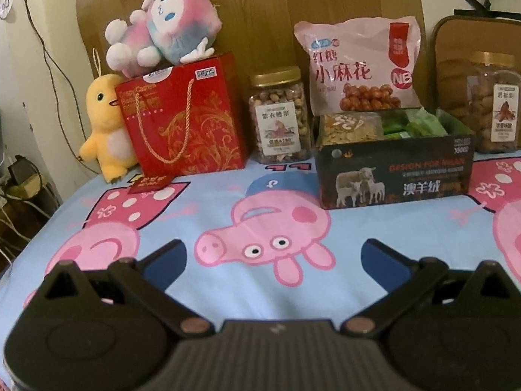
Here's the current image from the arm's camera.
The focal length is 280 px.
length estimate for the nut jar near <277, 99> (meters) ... 0.153
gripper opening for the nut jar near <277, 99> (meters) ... 0.092
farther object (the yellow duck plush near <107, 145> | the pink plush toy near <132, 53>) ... yellow duck plush
